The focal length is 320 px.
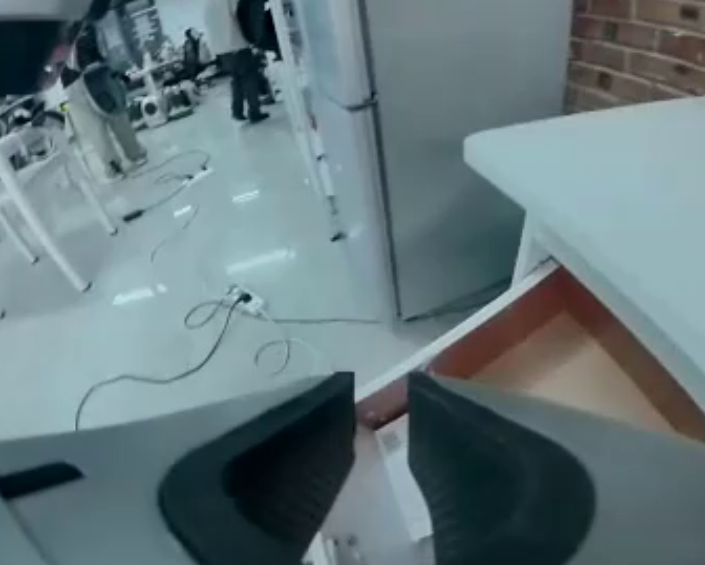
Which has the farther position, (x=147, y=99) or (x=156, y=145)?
(x=147, y=99)

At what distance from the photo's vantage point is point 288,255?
1290 millimetres

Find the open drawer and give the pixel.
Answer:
(601, 368)

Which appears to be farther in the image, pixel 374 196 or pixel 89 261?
pixel 89 261

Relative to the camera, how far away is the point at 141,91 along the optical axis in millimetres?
3691

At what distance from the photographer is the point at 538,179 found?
16.8cm

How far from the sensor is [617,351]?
26.1 cm

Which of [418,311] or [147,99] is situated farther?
[147,99]

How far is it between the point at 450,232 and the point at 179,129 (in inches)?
137.84

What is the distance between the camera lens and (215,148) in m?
2.37

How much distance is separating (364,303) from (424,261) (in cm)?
32.6

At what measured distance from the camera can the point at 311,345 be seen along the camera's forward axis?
98.1 cm

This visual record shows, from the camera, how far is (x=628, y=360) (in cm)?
24.9

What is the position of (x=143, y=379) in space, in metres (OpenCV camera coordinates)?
(-0.686, 0.339, 0.960)

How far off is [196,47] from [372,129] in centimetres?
513.6

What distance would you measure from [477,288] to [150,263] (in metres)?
1.43

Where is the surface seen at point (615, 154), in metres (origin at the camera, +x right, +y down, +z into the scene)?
(0.194, -0.087, 0.173)

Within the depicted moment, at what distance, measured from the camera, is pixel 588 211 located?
145 mm
